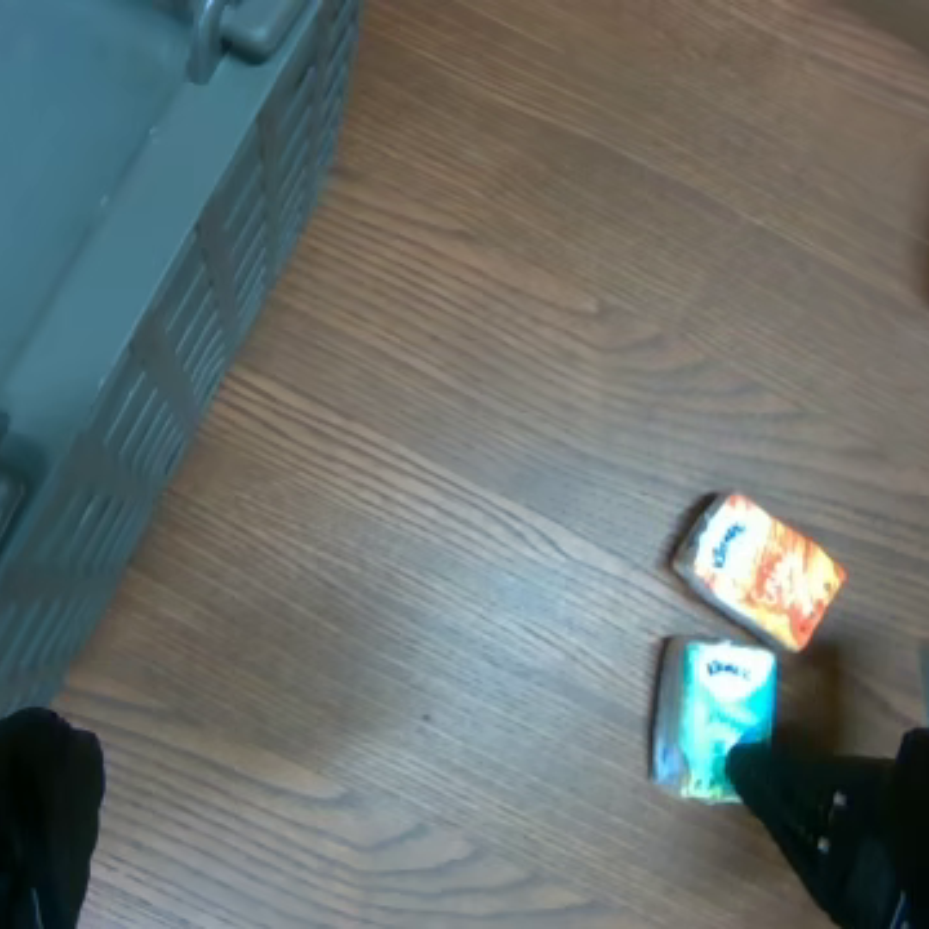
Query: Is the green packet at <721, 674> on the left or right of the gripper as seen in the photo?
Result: right
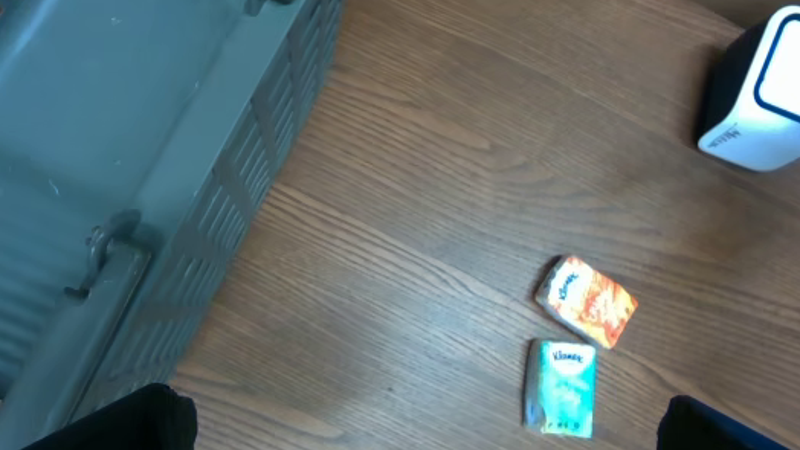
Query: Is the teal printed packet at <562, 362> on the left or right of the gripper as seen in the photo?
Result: right
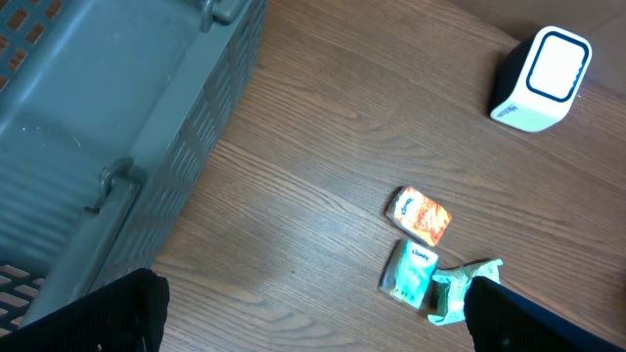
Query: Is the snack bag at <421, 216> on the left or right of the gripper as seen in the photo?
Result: right
